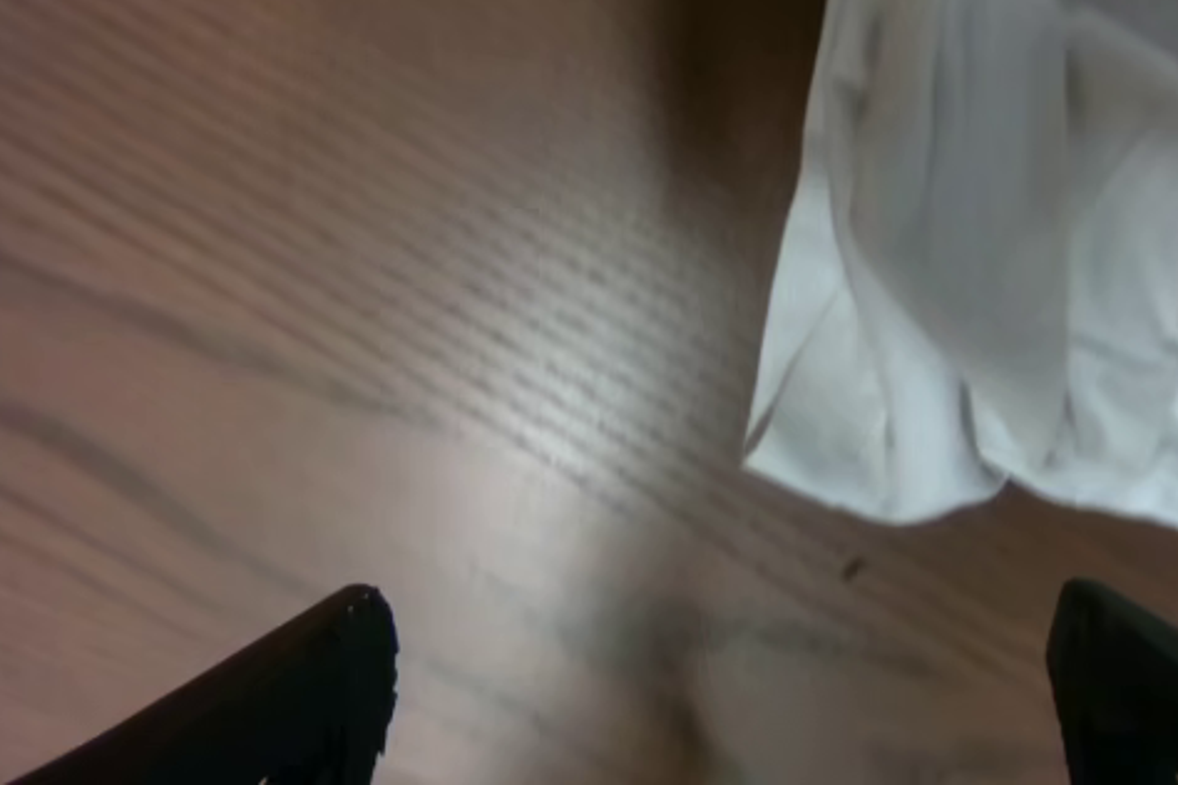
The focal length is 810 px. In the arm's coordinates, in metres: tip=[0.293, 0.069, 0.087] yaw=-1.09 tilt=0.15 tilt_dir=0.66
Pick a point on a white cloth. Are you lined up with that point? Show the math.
White cloth: at (1082, 316)
Going straight down, the gripper lands at: (712, 355)
Offset right in the picture ≈ 0.085 m
Offset up in the picture ≈ 0.011 m
Picture right, in the arm's axes = (cos(yaw), sin(yaw)) = (cos(-1.09), sin(-1.09)) = (0.462, -0.887)
Picture up, in the arm's axes = (-sin(yaw), cos(yaw)) = (0.887, 0.462)
Move = offset right · picture right + offset up · picture up = 0.085 · (0.462, -0.887) + 0.011 · (0.887, 0.462) = (0.049, -0.070) m
New position = tip + move = (0.293, 0.069) + (0.049, -0.070) = (0.342, -0.001) m
Distance to move = √(0.049² + (-0.070)²) = 0.085 m
Lined up (within 0.02 m)? 0.085 ≥ 0.02, so no
